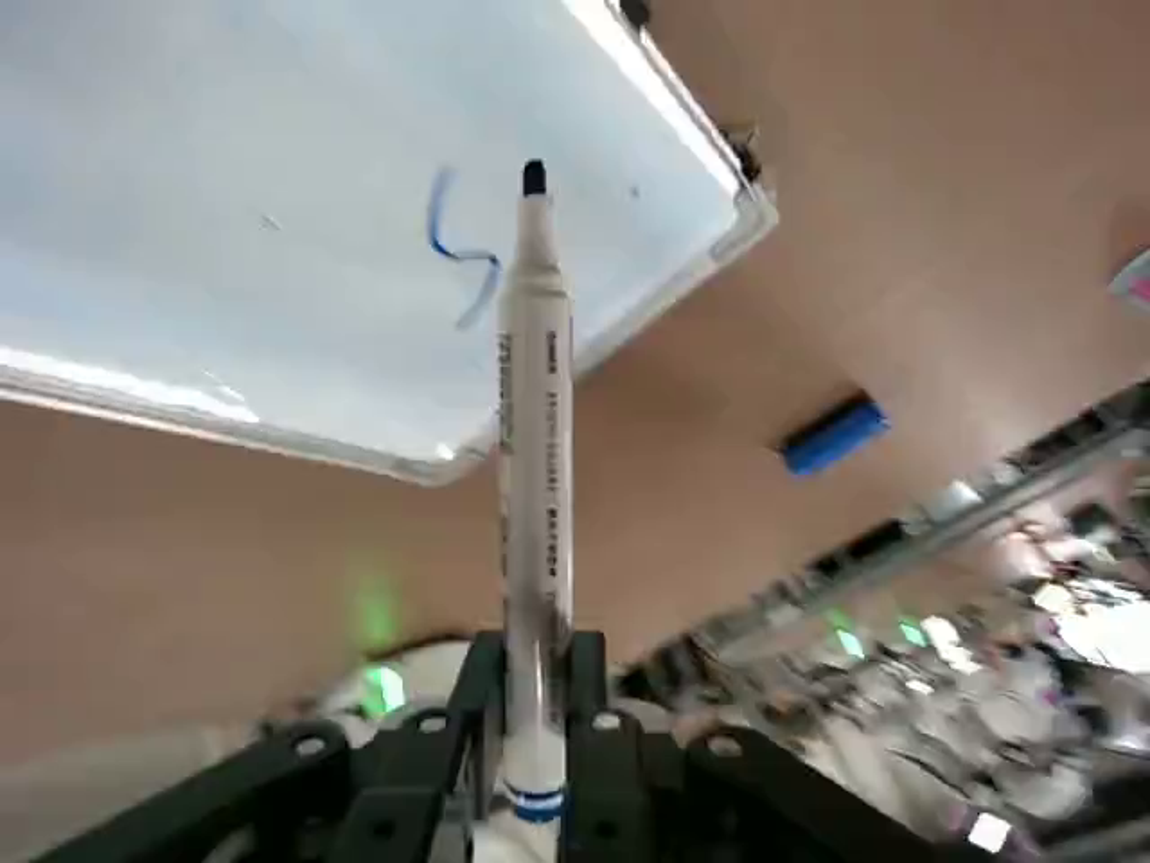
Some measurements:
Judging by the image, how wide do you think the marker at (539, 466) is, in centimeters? 1.5 centimeters
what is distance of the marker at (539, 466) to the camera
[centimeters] 13.8 centimeters
